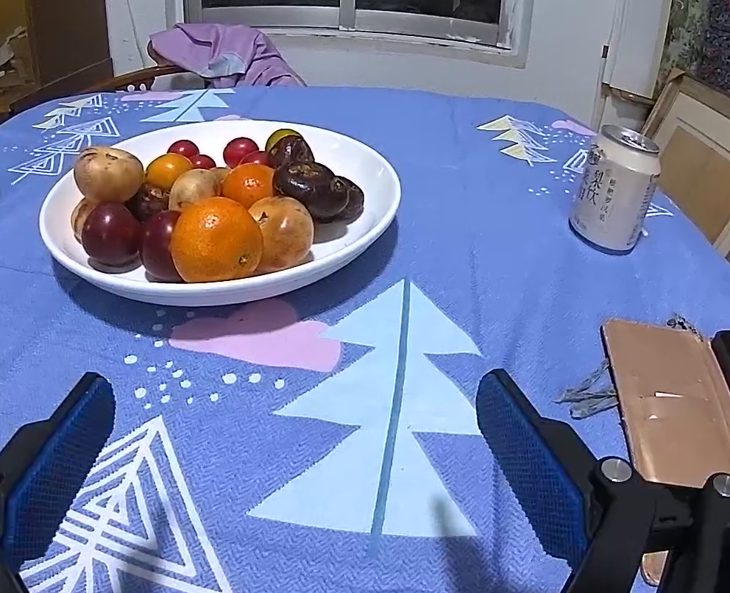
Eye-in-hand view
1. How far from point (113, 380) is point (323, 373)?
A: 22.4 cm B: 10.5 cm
B: 10.5 cm
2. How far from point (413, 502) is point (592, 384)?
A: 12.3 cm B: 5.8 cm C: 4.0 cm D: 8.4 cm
A: 12.3 cm
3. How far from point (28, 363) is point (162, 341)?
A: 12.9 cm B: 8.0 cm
B: 8.0 cm
